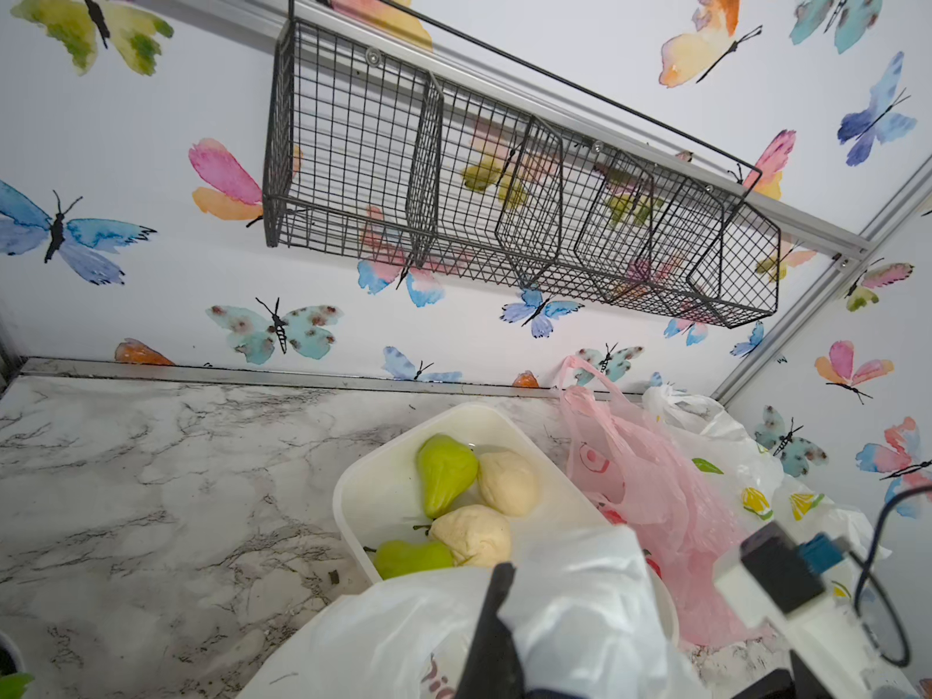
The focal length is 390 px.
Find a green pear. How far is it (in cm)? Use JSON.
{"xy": [445, 459], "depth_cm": 46.1}
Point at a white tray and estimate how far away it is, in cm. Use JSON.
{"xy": [379, 511], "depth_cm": 46.2}
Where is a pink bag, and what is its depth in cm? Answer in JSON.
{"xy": [628, 467], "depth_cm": 45.8}
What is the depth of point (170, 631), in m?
0.328
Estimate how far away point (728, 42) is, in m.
0.430
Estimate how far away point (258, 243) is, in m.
0.439
